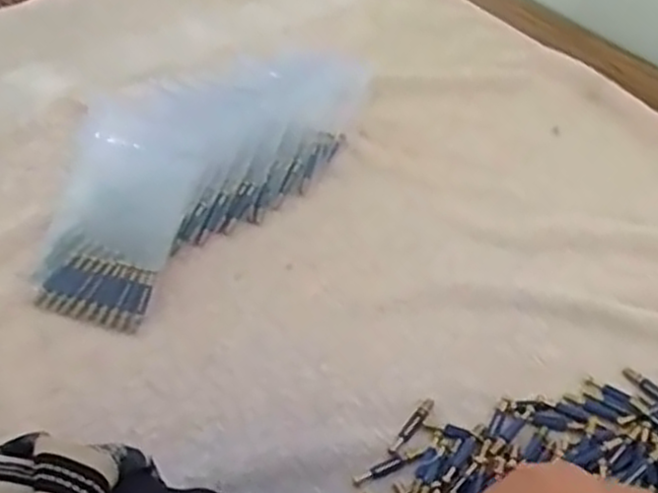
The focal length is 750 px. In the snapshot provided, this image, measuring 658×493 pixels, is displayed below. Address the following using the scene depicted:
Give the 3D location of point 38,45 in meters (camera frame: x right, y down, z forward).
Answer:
(-0.286, -0.198, 0.752)

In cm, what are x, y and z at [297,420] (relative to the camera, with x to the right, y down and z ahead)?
(-1.7, 9.4, 40.7)

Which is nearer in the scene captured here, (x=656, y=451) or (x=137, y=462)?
(x=137, y=462)

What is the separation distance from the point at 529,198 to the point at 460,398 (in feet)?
0.59

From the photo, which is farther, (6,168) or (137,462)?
(6,168)

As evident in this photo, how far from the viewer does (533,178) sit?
1.788 feet

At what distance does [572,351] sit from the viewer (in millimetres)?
444

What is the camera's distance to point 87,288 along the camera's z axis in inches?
18.09

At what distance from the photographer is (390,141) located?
1.861ft

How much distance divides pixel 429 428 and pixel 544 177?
0.750 feet

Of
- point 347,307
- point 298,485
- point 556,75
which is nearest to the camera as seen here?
point 298,485

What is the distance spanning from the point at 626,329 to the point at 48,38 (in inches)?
23.75

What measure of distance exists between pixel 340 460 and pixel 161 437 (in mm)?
96

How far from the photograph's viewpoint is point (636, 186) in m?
0.54

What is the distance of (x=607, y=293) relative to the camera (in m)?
0.47

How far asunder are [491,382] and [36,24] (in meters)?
0.56

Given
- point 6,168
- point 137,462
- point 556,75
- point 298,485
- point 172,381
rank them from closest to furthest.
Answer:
point 137,462
point 298,485
point 172,381
point 6,168
point 556,75

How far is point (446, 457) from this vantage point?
389mm

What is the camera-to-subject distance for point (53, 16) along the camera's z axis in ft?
2.41

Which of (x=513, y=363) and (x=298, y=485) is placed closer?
(x=298, y=485)

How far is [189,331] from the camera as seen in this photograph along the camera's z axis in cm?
44.6

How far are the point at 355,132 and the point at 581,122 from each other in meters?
0.18

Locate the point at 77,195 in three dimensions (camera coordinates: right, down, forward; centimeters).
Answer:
(-16.0, -3.2, 48.4)
